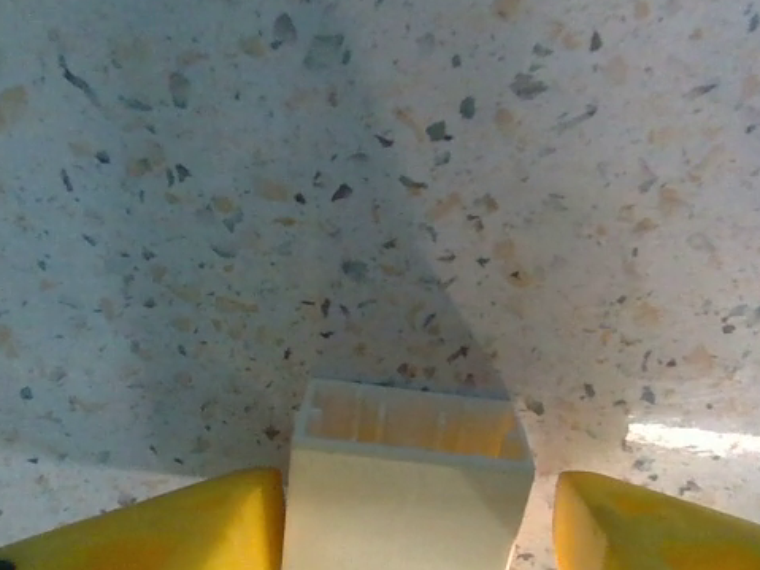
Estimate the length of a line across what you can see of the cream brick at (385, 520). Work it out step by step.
Real size ≈ 3.1 cm
Edge pixels: (285, 511), (516, 533)
Size in the image = √((516 − 285)² + (533 − 511)²) = 232 px
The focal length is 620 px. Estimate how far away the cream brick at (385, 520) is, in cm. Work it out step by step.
Distance from the camera = focal length × real size ÷ size in the image = 620 × 3.1 ÷ 232 = 8.3 cm
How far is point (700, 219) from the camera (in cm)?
8.2
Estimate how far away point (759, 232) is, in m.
0.08
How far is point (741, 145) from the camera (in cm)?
7.9
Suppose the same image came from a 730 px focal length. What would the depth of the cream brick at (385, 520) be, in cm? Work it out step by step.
Distance from the camera = focal length × real size ÷ size in the image = 730 × 3.1 ÷ 232 = 9.8 cm
